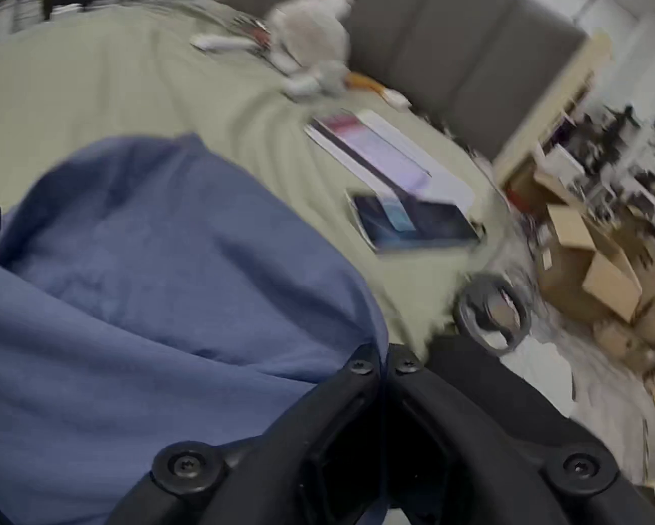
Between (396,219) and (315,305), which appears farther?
(396,219)

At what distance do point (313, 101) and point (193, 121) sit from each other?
0.604ft

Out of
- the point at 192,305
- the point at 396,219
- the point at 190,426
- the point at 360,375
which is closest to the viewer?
the point at 360,375

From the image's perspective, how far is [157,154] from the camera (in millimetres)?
181

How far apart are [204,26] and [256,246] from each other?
2.082 ft

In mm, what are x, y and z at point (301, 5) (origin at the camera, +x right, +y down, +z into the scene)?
(-65, -393, 327)

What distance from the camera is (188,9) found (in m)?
0.518

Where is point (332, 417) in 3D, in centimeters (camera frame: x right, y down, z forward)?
(0.0, 4.2, 7.1)

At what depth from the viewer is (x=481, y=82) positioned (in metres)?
0.413

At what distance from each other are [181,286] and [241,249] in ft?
0.137

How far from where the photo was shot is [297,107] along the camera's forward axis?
34.1cm

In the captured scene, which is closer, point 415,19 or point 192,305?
point 192,305

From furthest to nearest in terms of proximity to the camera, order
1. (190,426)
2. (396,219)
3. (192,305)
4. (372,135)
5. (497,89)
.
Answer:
(497,89)
(372,135)
(396,219)
(192,305)
(190,426)

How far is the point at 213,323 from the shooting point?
0.146 meters

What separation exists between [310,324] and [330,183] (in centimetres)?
15.9

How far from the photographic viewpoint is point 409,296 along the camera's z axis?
8.41 inches

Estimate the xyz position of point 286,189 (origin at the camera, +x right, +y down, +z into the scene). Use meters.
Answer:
(-0.036, -0.062, 0.243)

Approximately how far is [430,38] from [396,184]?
38.1 cm

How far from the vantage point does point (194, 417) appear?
4.55 inches

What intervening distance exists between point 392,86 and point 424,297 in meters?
0.501

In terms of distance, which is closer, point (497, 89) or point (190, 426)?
point (190, 426)

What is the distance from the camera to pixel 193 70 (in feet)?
1.063

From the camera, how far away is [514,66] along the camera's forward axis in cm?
35.9
